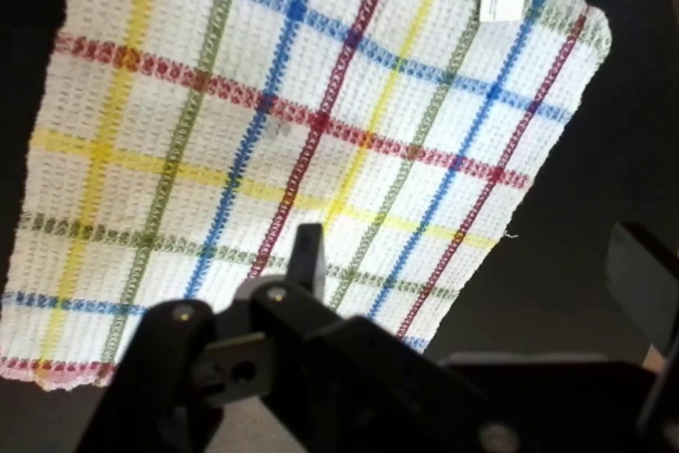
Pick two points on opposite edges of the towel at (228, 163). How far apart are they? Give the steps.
Physical size ≈ 26.6 cm
Endpoints: (26, 163), (544, 163)
Size in the image = 544 - 26 = 518 px
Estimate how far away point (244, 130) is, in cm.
24.4
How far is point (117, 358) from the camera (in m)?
0.283
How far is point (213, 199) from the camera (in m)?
0.257
